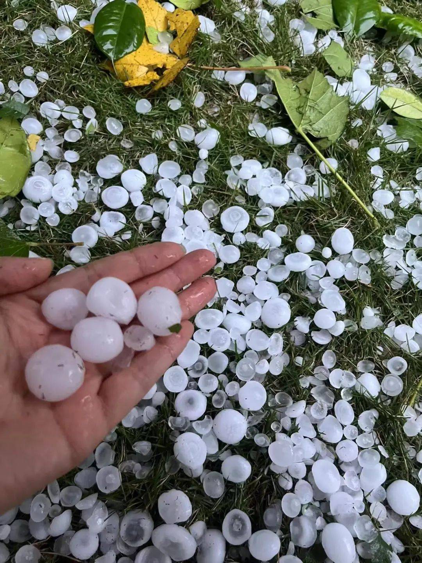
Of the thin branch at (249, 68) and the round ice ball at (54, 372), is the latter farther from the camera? No.
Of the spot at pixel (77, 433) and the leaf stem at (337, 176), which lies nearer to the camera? spot at pixel (77, 433)
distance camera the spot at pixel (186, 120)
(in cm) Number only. 41.0
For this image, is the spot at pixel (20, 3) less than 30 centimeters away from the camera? No.
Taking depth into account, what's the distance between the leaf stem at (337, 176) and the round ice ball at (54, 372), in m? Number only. 0.225
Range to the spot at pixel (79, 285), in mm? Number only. 323
